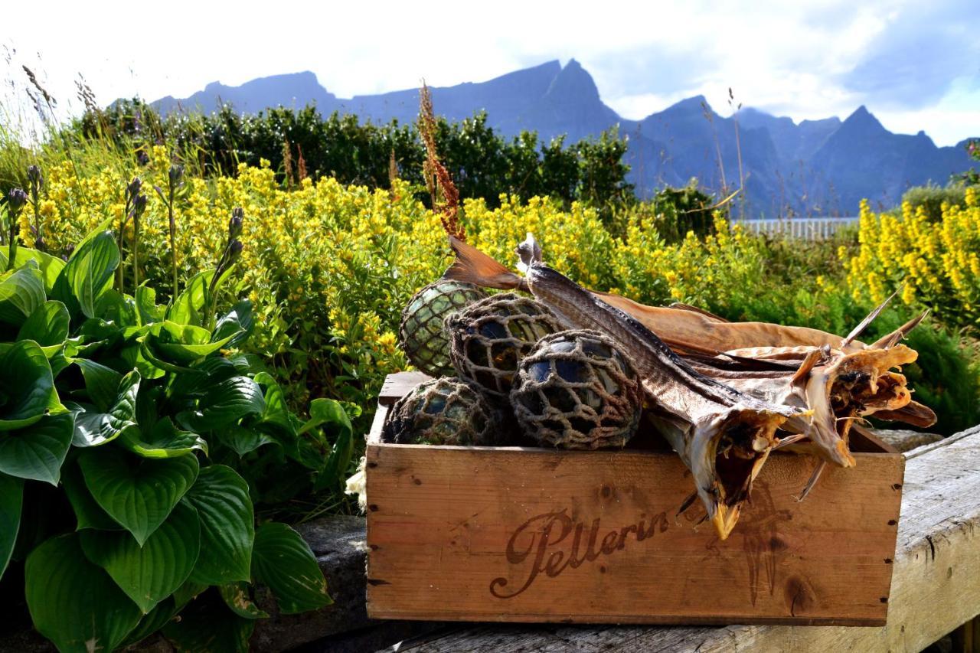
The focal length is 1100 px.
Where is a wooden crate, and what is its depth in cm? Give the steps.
Pixel: (622, 538)
Endpoints: (370, 527), (892, 550)
Span in the image = sqrt((892 - 370)^2 + (550 - 527)^2) = 523 px
True span: about 52.5 cm
Distance from the camera = focal length * true span / span in the image = 1100 * 52.5 / 523 = 110.4 cm
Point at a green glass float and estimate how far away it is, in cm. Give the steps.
Pixel: (577, 392)
Endpoints: (517, 373), (639, 412)
Span in the image = sqrt((639 - 517)^2 + (412 - 373)^2) = 128 px
True span: about 12.3 cm
Distance from the camera = focal length * true span / span in the image = 1100 * 12.3 / 128 = 105.7 cm
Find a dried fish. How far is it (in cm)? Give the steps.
Pixel: (668, 383)
Endpoints: (450, 239), (759, 468)
Span in the image = sqrt((759 - 450)^2 + (468 - 239)^2) = 385 px
True span: about 37.0 cm
Distance from the camera = focal length * true span / span in the image = 1100 * 37.0 / 385 = 105.7 cm
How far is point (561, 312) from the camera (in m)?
1.219
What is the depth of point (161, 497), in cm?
104.4
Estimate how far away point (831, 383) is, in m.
1.047
